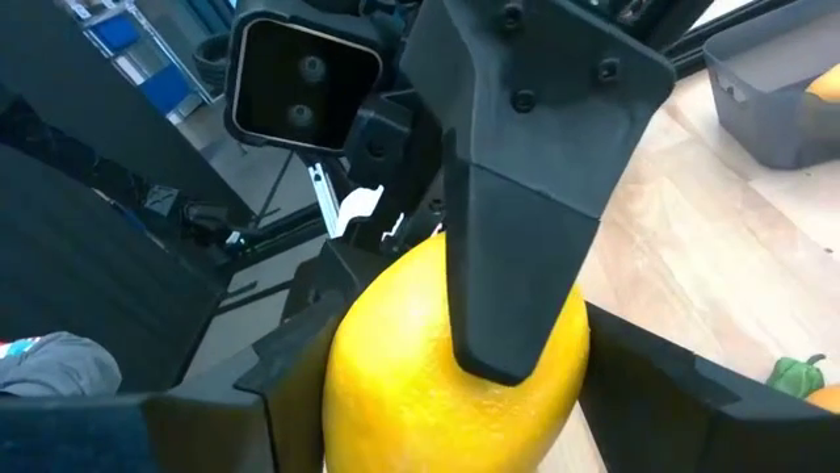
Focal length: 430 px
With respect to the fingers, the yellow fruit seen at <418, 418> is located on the left.
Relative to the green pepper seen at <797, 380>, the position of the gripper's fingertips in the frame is higher.
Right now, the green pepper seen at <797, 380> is 0.241 metres from the gripper tips.
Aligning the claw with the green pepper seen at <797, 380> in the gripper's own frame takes 0.197 metres right and 0.100 metres down.
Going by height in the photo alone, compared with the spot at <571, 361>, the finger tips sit higher.
